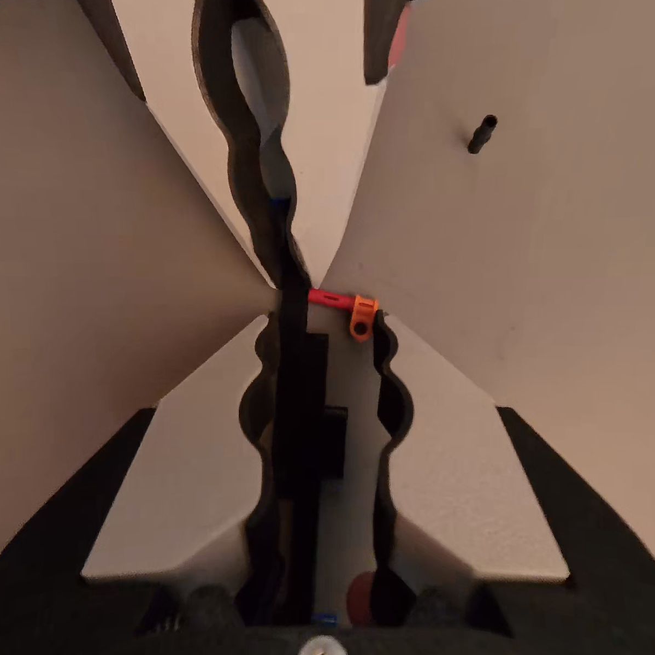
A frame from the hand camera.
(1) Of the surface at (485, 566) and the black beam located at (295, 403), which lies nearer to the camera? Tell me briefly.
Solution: Should be the surface at (485, 566).
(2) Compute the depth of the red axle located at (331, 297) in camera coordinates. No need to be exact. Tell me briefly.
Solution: Depth: 15 centimeters.
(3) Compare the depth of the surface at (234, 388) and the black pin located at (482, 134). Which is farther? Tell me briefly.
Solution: Looks like the black pin located at (482, 134).
